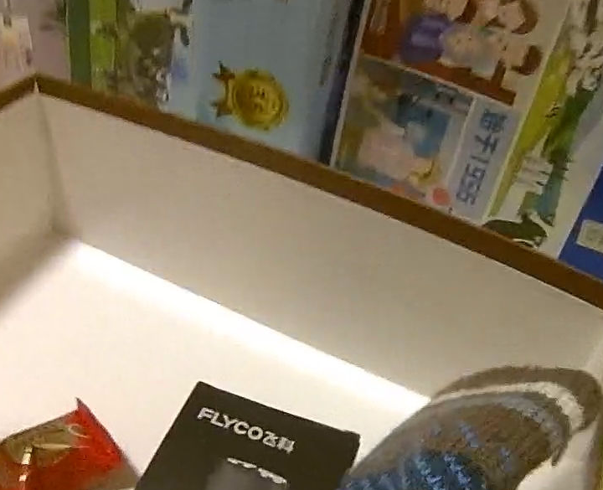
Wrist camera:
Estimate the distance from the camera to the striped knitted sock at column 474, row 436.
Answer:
140 mm.
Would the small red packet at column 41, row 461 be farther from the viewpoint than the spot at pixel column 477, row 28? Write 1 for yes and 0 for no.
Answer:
0
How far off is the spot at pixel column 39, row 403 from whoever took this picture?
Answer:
309 mm.
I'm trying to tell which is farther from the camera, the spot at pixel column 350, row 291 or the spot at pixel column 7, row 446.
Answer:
The spot at pixel column 350, row 291.
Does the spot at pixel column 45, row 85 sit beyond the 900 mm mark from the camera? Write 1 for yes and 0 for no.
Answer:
0
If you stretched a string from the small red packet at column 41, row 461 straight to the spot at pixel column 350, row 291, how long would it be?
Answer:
170 mm.
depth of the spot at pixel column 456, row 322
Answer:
291 mm.
